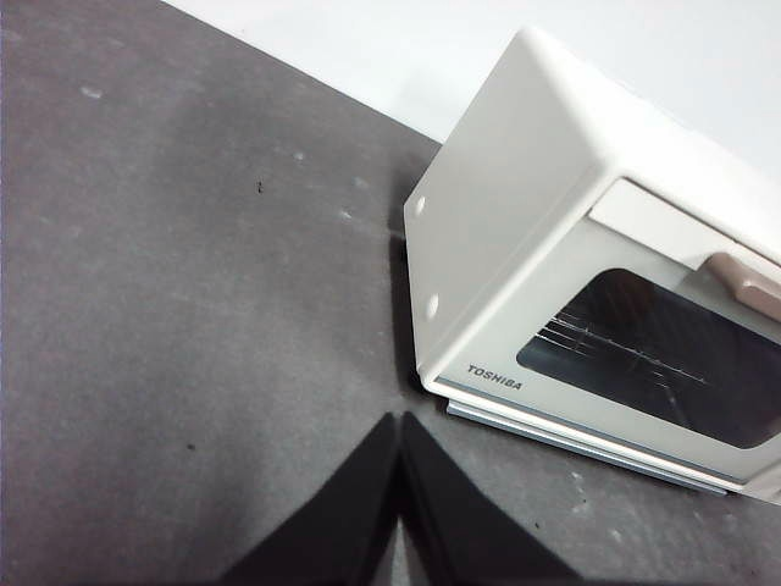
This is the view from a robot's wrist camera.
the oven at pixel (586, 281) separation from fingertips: 202 mm
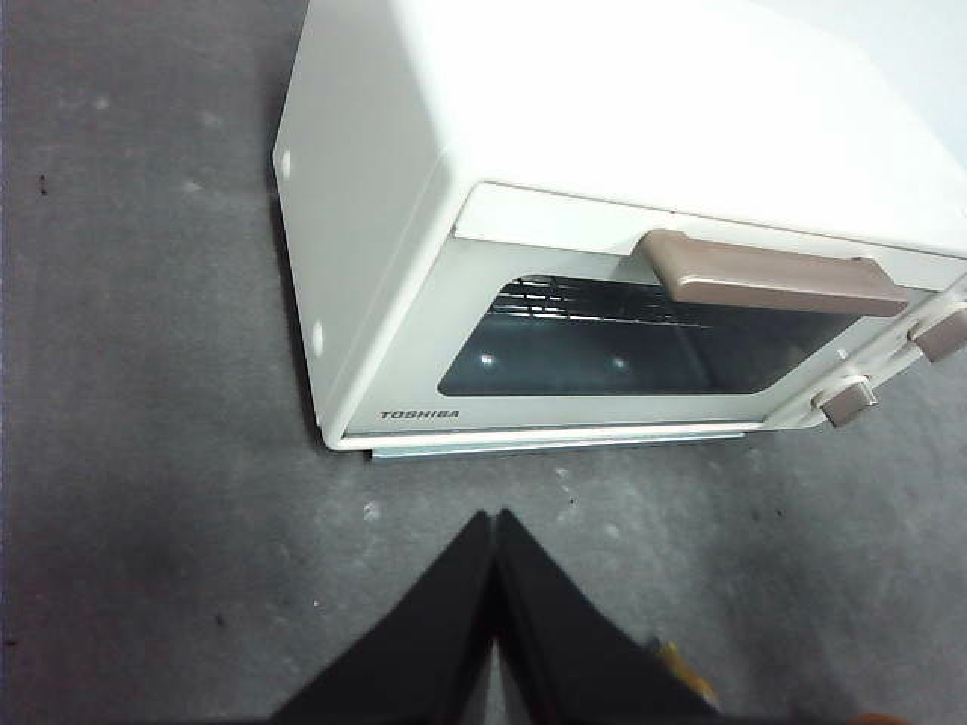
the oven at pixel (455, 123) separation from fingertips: 134 mm
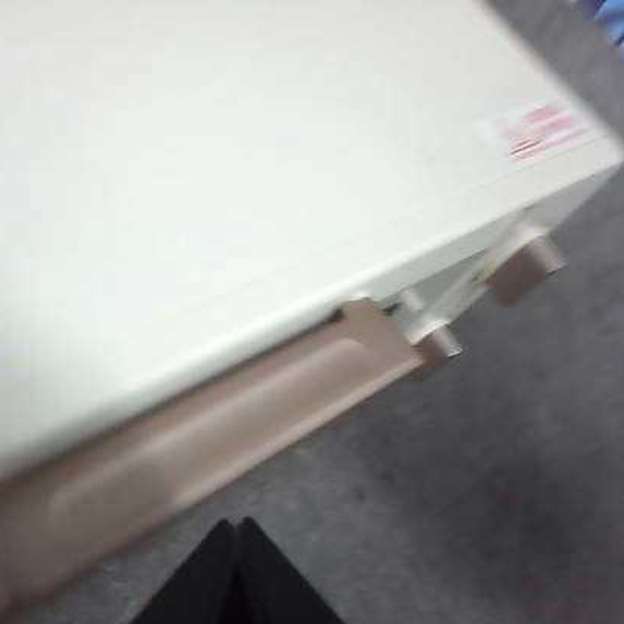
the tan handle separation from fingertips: 51 mm
